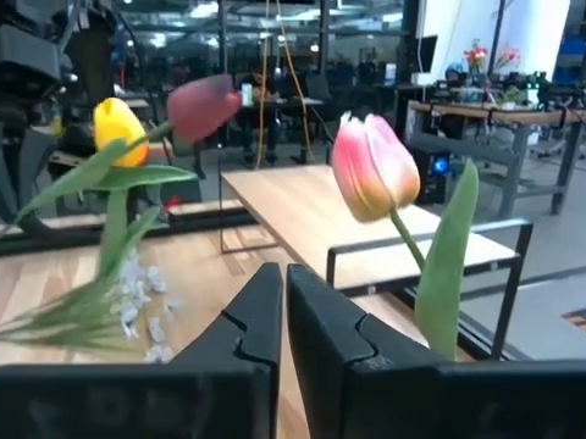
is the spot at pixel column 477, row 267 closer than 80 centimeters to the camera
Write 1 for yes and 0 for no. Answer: 1
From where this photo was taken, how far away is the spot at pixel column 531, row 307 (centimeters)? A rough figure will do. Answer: About 214 centimeters from the camera.
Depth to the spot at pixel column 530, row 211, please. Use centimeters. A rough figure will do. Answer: Approximately 349 centimeters.
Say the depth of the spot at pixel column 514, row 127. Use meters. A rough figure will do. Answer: I'd estimate 3.29 meters.
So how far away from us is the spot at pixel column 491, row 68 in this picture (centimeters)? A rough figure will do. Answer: Approximately 358 centimeters.
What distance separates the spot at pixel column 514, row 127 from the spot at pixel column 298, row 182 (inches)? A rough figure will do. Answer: They're about 128 inches apart.
